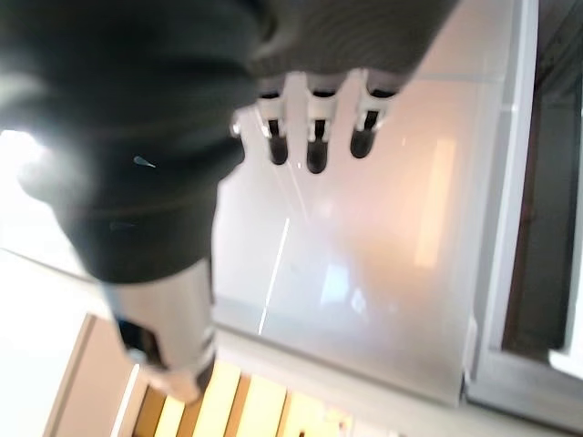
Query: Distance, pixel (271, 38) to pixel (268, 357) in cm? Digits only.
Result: 32.5
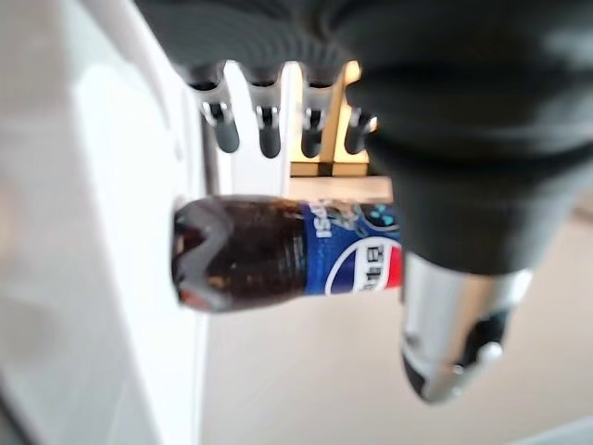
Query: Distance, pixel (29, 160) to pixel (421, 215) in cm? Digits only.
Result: 9.2
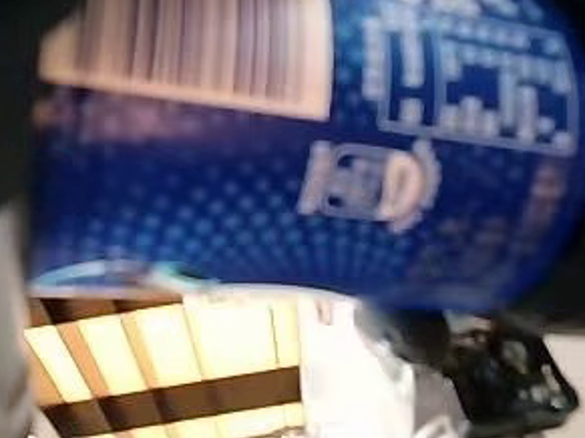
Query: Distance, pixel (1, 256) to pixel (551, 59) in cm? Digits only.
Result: 9.0
